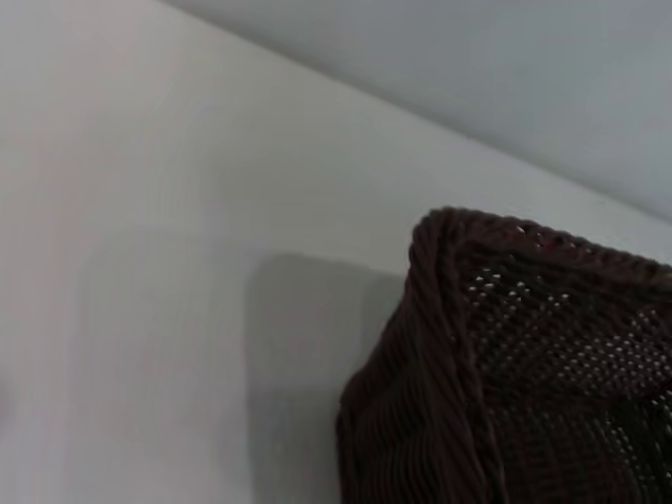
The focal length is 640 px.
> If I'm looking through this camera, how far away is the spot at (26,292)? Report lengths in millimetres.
243
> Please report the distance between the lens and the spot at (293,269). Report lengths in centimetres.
33.0
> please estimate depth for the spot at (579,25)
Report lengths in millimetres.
461
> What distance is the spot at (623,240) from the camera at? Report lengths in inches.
23.6
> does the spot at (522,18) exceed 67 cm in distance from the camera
No.
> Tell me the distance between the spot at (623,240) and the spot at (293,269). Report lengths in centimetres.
39.9
